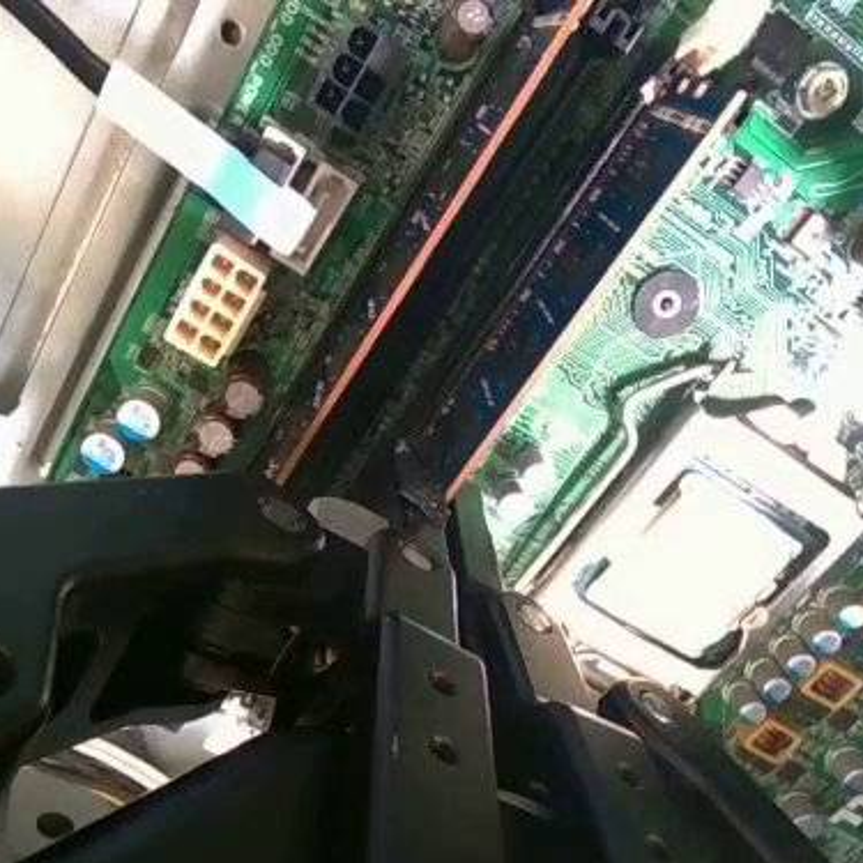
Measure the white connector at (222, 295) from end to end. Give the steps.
Actual size ≈ 2.0 cm
Endpoints: (188, 355), (250, 250)
Size in the image = sqrt((250 - 188)^2 + (355 - 250)^2) = 122 px
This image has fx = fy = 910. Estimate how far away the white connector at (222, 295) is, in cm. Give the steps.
Distance from the camera = focal length * actual size / size in the image = 910 * 2.0 / 122 = 14.9 cm
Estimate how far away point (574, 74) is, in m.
0.137
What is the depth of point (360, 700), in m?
0.091
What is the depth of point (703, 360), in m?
0.166
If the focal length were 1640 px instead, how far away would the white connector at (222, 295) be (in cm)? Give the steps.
Distance from the camera = focal length * actual size / size in the image = 1640 * 2.0 / 122 = 26.9 cm
